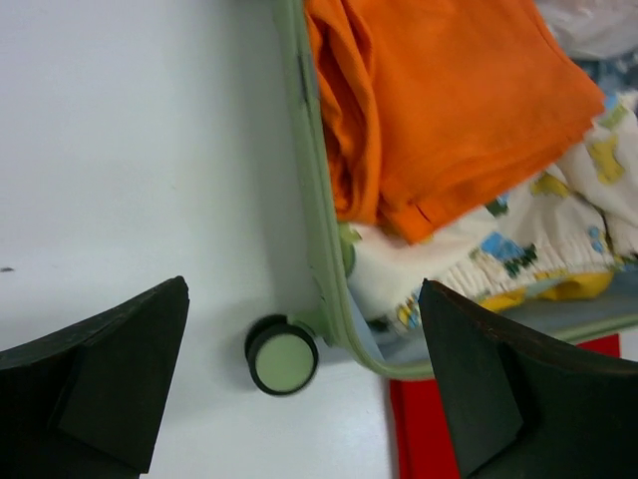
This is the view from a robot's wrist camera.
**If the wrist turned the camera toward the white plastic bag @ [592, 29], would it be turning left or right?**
right

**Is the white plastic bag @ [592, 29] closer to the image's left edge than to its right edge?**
no

